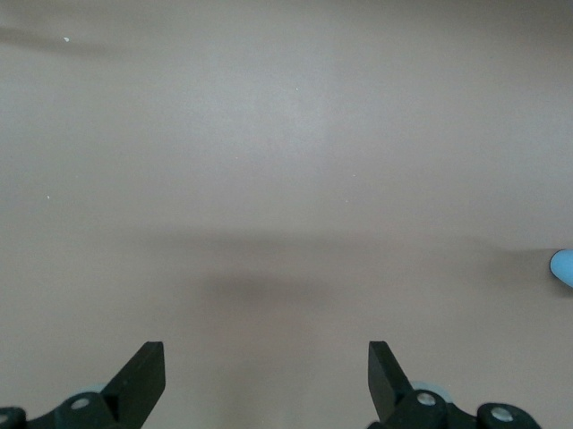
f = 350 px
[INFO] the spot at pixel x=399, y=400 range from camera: 0.112 m
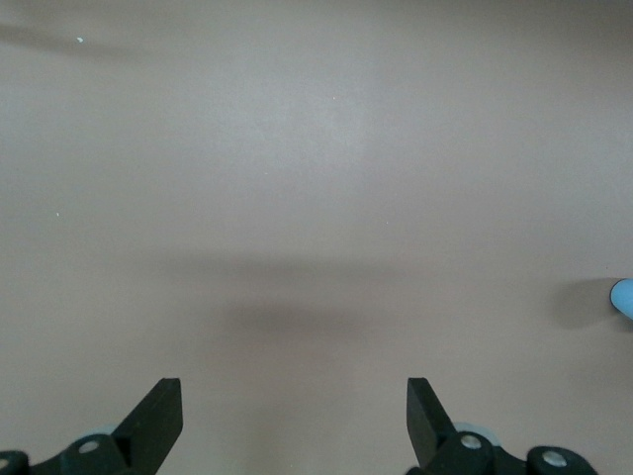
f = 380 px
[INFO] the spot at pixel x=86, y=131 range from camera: 0.537 m
